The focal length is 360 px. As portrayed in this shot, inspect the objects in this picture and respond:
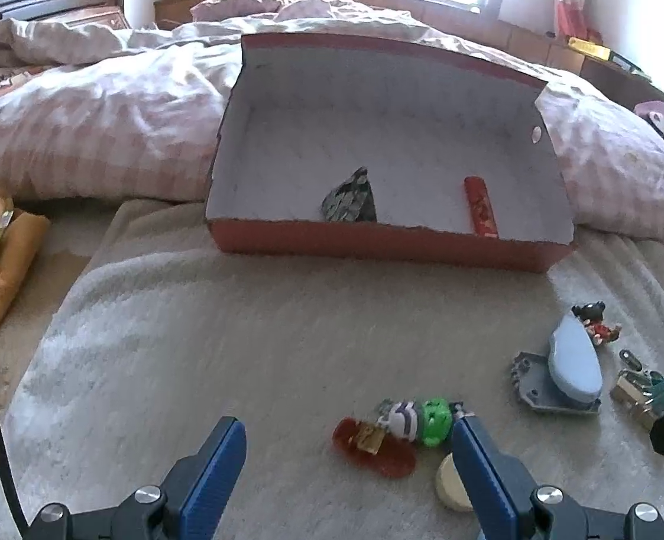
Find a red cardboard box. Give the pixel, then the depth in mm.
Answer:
[387, 241], 243 mm

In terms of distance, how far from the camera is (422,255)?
25.8 cm

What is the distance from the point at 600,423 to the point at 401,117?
0.315 metres

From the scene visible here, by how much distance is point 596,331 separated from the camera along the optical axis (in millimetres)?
211

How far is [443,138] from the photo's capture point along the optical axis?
13.04 inches

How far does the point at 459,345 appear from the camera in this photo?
8.34 inches

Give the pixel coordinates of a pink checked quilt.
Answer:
[74, 125]

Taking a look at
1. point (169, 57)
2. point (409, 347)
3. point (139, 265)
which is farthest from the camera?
point (169, 57)

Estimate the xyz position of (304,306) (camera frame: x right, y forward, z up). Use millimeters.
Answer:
(-18, 230, -23)

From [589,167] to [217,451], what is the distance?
43.9 centimetres

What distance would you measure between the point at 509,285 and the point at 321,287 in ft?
0.479

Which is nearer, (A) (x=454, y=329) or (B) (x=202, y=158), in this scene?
(A) (x=454, y=329)

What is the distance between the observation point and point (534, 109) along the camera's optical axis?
29.3 cm

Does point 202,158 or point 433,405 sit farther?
point 202,158

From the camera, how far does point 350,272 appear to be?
255 millimetres

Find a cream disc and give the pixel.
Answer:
(449, 486)

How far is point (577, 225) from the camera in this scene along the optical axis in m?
0.343

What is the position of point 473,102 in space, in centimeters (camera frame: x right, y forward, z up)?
(13.4, 31.1, 17.0)

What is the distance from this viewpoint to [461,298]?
0.244 metres

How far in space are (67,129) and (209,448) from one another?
36.5 centimetres

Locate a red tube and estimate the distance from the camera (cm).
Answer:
(480,208), 28.6 cm

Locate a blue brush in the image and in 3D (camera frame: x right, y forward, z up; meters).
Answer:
(573, 365), at (0.145, 0.176, -0.052)
